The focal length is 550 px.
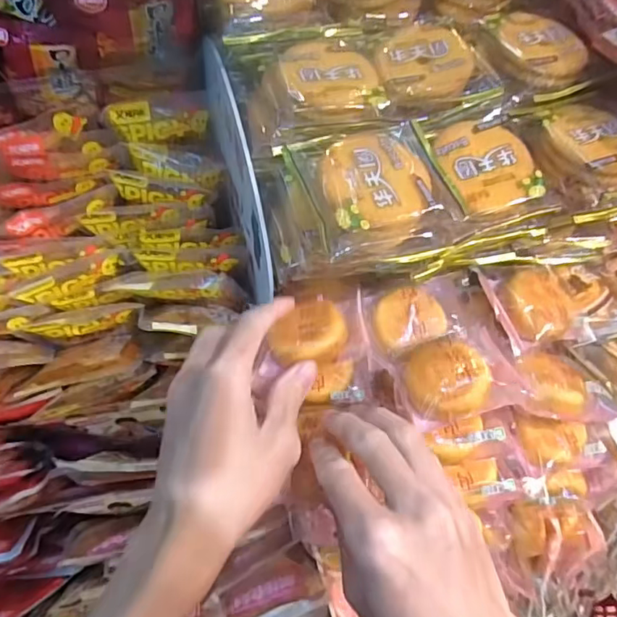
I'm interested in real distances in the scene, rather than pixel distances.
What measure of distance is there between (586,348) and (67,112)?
1.493 ft

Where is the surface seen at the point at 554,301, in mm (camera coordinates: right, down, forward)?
(172, -5, 383)

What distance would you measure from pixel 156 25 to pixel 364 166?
0.739 feet

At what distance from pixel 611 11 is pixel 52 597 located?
0.549m

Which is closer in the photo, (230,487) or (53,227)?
(230,487)

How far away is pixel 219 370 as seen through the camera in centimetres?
30.3

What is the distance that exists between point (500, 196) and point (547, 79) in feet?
0.320

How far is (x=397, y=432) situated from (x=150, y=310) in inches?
10.25

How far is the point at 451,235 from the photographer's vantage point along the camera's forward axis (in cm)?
34.5

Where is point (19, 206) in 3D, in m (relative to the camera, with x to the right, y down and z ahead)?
(-0.241, -0.085, 0.457)

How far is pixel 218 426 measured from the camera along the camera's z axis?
29.3 cm

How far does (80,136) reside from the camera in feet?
1.561

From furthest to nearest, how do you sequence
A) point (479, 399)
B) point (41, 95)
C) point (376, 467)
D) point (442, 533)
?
point (41, 95) → point (479, 399) → point (376, 467) → point (442, 533)

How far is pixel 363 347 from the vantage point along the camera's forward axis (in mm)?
391

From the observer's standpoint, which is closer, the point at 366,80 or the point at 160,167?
the point at 366,80

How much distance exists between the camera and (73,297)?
0.424m

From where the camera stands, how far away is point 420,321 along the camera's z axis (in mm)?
381

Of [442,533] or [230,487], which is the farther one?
[230,487]

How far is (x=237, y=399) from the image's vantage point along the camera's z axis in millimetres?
300

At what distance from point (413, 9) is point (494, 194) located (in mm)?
163

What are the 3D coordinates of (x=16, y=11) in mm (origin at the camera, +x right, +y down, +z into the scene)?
(-210, -214, 394)

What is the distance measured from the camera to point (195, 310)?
429 mm

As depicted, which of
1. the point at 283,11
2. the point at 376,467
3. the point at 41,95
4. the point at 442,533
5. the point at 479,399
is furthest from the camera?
the point at 41,95
